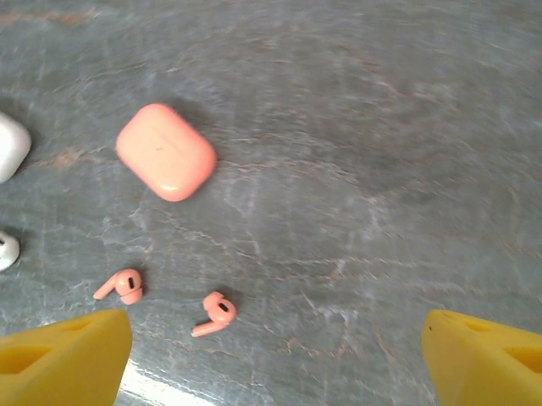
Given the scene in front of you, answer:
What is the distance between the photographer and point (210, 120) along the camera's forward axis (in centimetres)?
22.0

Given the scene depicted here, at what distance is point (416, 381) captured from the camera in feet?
0.659

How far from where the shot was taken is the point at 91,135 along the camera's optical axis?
0.732 feet

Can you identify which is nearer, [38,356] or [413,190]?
[38,356]

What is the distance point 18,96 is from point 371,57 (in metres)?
0.243

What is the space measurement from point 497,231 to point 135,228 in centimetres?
23.1

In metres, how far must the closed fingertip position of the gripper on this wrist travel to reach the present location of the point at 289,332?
0.123

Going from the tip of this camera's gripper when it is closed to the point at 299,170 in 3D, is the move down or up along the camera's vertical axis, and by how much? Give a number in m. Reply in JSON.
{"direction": "up", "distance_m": 0.054}

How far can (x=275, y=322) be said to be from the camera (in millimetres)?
208

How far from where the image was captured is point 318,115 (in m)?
0.217

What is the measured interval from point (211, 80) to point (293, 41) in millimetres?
61

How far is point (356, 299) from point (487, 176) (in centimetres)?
11.4

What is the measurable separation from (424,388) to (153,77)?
0.871 feet

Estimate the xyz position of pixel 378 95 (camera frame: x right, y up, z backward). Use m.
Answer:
(0.068, 0.069, -0.216)

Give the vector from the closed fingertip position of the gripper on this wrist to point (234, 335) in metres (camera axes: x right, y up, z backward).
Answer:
(-0.026, -0.050, -0.115)

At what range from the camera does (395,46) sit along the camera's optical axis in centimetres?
21.8

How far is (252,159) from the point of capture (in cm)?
21.6

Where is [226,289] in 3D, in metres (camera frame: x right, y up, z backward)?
(-0.030, -0.057, -0.211)

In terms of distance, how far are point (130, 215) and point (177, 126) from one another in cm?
6.8

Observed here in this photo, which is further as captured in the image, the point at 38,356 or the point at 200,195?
the point at 200,195

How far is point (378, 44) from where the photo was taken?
0.716 feet

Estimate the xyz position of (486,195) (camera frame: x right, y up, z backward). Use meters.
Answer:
(0.134, 0.003, -0.207)

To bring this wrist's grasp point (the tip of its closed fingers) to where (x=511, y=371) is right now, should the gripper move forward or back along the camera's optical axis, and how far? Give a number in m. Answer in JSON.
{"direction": "back", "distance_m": 0.033}

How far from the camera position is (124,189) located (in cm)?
21.9

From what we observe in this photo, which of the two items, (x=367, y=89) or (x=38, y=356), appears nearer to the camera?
(x=38, y=356)
